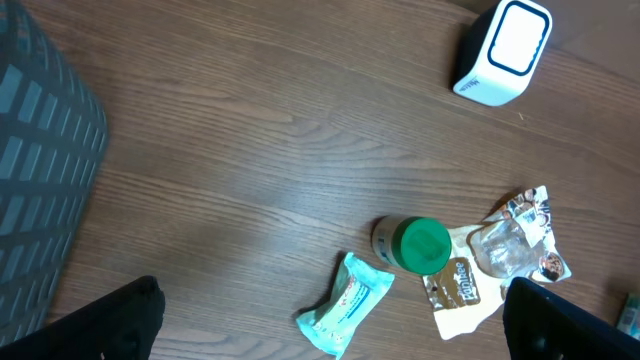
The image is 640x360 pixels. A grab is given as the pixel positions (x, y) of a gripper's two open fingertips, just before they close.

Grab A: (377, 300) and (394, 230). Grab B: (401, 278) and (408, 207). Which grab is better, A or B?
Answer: B

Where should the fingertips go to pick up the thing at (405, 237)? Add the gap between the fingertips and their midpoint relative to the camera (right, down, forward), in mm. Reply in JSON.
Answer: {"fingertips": [[406, 279], [419, 209]], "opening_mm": 86, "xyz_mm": [111, 77, 396]}

